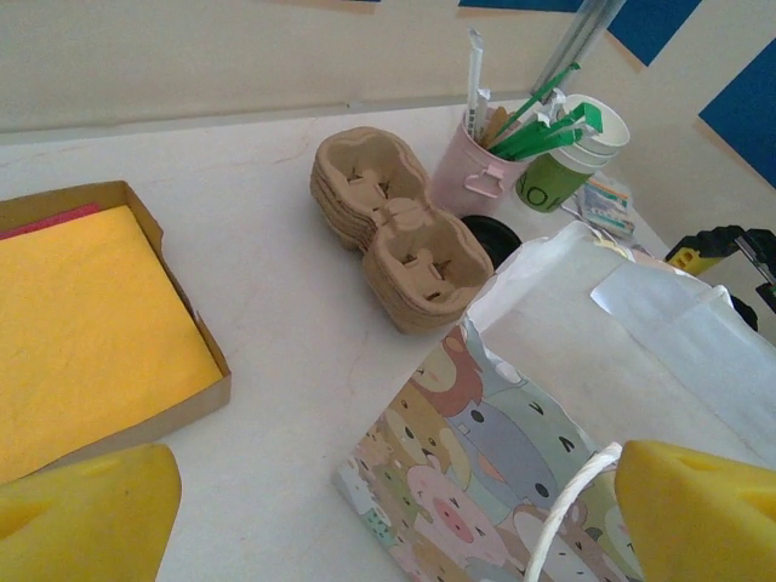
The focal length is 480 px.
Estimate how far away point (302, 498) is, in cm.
36.8
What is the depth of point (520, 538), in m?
0.205
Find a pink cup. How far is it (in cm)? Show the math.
Position in the image: (473, 178)
Edges: (441, 159), (503, 198)
Span in pixels = √((503 - 441)² + (198 - 159)²) = 73 px
Real span ≈ 8.3 cm
Distance from the camera = focal length × real span / span in pixels = 480 × 8.3 / 73 = 54.6 cm
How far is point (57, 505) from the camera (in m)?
0.069
